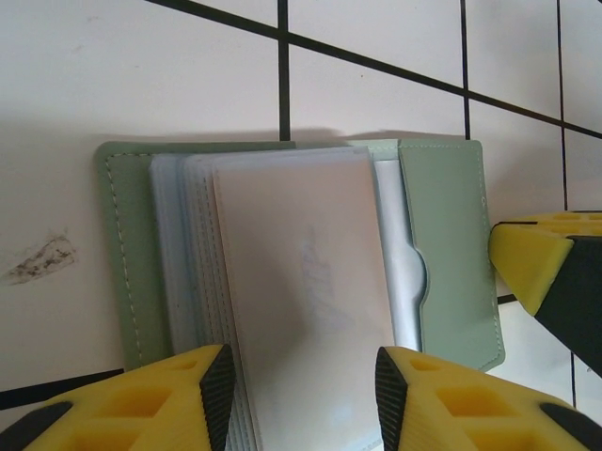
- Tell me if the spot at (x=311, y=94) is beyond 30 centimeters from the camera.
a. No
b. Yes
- a. No
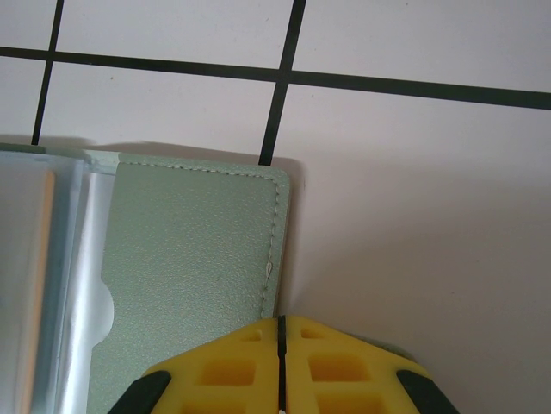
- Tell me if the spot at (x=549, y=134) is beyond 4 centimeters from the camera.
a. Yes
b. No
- a. Yes
